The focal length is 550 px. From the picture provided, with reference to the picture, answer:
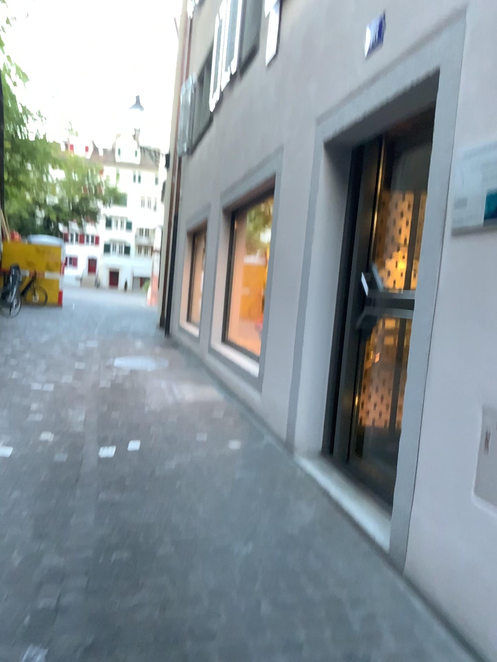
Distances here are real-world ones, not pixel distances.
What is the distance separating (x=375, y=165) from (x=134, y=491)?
2388mm

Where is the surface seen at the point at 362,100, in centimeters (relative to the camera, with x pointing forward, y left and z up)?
(300, -62, 121)

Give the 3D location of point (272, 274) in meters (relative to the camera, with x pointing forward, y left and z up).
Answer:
(4.36, -0.19, 0.39)

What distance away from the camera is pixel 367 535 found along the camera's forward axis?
2.61 metres

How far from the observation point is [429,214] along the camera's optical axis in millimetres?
2162

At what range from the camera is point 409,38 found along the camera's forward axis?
8.30 ft

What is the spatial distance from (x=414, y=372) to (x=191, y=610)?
1.26 meters

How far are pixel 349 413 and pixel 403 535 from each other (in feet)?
4.81

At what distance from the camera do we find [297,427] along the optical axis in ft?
12.3

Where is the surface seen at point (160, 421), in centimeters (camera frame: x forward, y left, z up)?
(442, 69, -78)

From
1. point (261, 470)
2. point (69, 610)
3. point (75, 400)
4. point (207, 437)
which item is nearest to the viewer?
point (69, 610)

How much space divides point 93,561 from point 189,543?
42cm

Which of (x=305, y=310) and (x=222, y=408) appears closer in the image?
(x=305, y=310)

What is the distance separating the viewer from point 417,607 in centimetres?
210

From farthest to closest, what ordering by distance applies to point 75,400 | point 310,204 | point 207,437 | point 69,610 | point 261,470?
point 75,400, point 207,437, point 310,204, point 261,470, point 69,610

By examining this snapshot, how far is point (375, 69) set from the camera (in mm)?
2887

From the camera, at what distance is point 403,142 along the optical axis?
3379 mm

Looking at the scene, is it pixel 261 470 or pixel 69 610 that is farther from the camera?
pixel 261 470

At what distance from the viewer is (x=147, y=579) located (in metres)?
2.21

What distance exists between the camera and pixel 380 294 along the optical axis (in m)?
3.46

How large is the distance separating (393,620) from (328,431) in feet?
5.35

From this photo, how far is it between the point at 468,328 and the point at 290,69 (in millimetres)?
3119

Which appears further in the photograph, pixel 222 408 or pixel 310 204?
pixel 222 408
